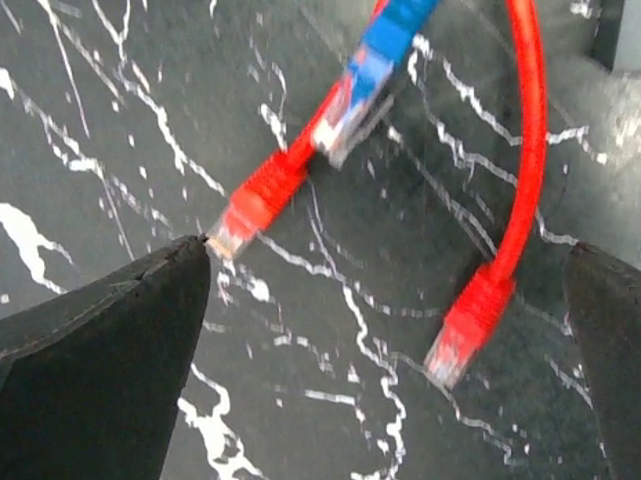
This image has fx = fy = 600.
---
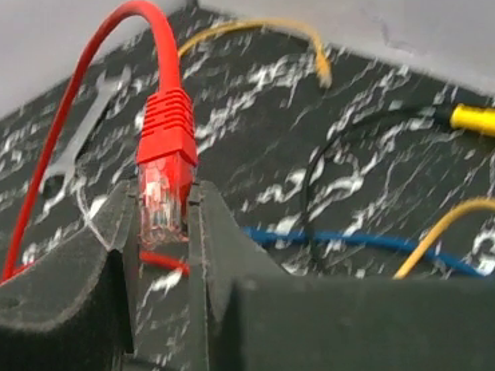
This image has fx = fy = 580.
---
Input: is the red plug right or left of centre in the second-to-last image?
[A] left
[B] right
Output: [B] right
